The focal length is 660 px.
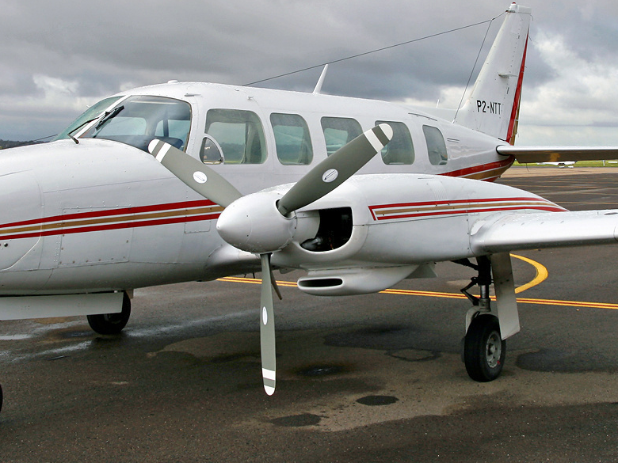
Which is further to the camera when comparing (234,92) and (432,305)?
(432,305)

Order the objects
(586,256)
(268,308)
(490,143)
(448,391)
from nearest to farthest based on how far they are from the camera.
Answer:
(268,308) → (448,391) → (490,143) → (586,256)

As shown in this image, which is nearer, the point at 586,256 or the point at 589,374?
the point at 589,374

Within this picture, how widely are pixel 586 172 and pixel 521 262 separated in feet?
236

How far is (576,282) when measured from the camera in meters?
12.4

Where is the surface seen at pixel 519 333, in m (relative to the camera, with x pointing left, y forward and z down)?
(-2.70, 8.74, 1.31)

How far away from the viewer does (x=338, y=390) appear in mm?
6432

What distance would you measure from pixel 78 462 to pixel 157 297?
6.51 meters

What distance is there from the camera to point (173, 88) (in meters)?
6.66

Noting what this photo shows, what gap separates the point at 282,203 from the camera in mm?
5358

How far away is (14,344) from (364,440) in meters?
4.98

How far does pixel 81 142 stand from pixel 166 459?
9.75 feet

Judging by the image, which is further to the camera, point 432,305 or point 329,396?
point 432,305

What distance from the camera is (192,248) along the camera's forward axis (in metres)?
6.22

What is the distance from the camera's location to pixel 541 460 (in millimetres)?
4888

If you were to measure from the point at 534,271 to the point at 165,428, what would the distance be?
33.3 feet

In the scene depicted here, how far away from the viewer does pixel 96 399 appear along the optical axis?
19.9ft

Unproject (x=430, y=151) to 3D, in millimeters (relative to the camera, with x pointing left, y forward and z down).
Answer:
(-1625, 8956, -1080)

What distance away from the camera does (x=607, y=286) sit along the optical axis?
11.9 metres

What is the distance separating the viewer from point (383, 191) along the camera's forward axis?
5858mm

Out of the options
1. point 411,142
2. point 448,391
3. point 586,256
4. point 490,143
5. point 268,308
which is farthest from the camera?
point 586,256

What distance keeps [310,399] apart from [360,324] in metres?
3.15

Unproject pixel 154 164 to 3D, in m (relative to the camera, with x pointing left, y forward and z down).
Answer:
(1.40, 5.87, -0.61)
